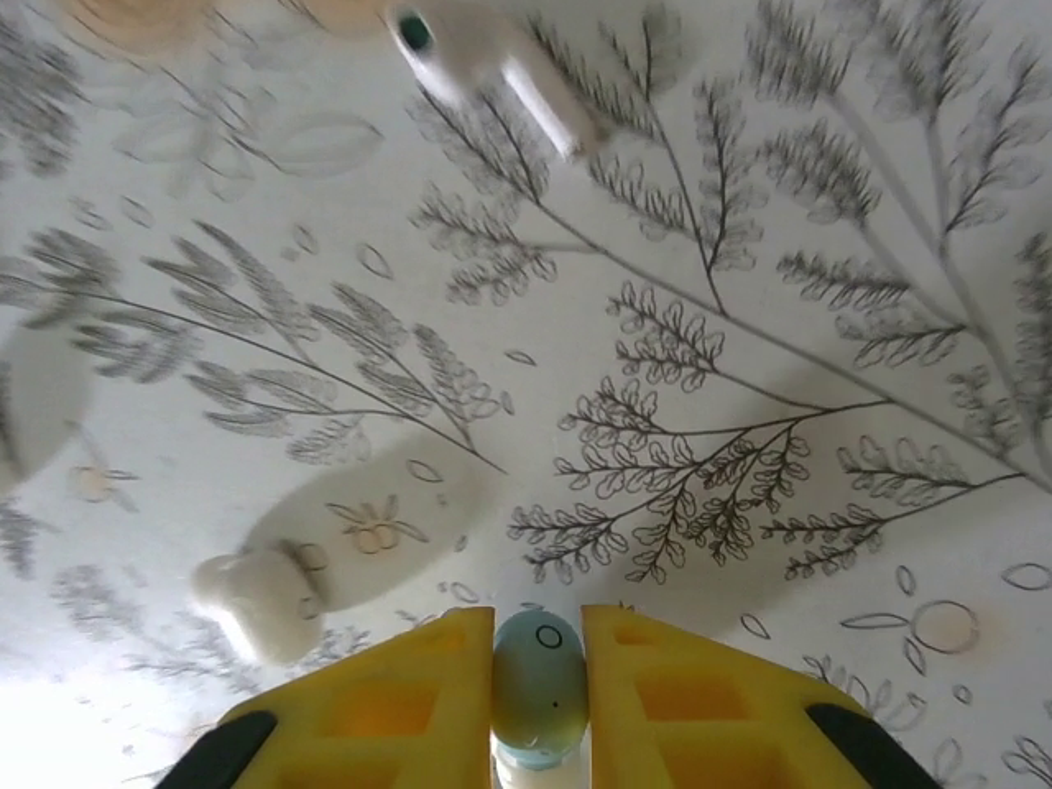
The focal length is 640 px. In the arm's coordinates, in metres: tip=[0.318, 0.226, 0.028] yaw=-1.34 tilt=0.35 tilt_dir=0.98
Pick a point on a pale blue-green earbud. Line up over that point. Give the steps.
Pale blue-green earbud: at (538, 653)
Going straight down, the gripper lands at: (538, 638)
Offset right in the picture: about 0.001 m
Offset up in the picture: about 0.001 m
Picture right, in the arm's axes = (cos(yaw), sin(yaw)) = (cos(-1.34), sin(-1.34)) = (0.229, -0.973)
Picture up, in the arm's axes = (-sin(yaw), cos(yaw)) = (0.973, 0.229)
Move = offset right * picture right + offset up * picture up = 0.001 * (0.229, -0.973) + 0.001 * (0.973, 0.229) = (0.001, -0.001) m
New position = tip + move = (0.318, 0.226) + (0.001, -0.001) = (0.319, 0.225) m
Distance to move = sqrt(0.001^2 + (-0.001)^2) = 0.001 m
Lined up before moving (within 0.02 m)? 0.001 < 0.02, so yes
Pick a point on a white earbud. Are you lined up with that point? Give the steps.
White earbud: at (457, 45)
Going straight down, the gripper lands at: (538, 638)
Offset right in the picture: about -0.010 m
Offset up in the picture: about 0.083 m
Picture right, in the arm's axes = (cos(yaw), sin(yaw)) = (cos(-1.34), sin(-1.34)) = (0.229, -0.973)
Picture up, in the arm's axes = (-sin(yaw), cos(yaw)) = (0.973, 0.229)
Move = offset right * picture right + offset up * picture up = -0.010 * (0.229, -0.973) + 0.083 * (0.973, 0.229) = (0.078, 0.029) m
New position = tip + move = (0.318, 0.226) + (0.078, 0.029) = (0.396, 0.255) m
Distance to move = sqrt(0.078^2 + 0.029^2) = 0.083 m
Lined up (within 0.02 m)? 0.083 >= 0.02, so no
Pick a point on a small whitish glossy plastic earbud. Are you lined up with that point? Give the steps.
Small whitish glossy plastic earbud: at (257, 595)
Going straight down, the gripper lands at: (538, 638)
Offset right in the picture: about -0.053 m
Offset up in the picture: about -0.003 m
Picture right, in the arm's axes = (cos(yaw), sin(yaw)) = (cos(-1.34), sin(-1.34)) = (0.229, -0.973)
Picture up, in the arm's axes = (-sin(yaw), cos(yaw)) = (0.973, 0.229)
Move = offset right * picture right + offset up * picture up = -0.053 * (0.229, -0.973) + (-0.003) * (0.973, 0.229) = (-0.015, 0.051) m
New position = tip + move = (0.318, 0.226) + (-0.015, 0.051) = (0.303, 0.277) m
Distance to move = sqrt((-0.015)^2 + 0.051^2) = 0.053 m
Lined up (within 0.02 m)? 0.053 >= 0.02, so no
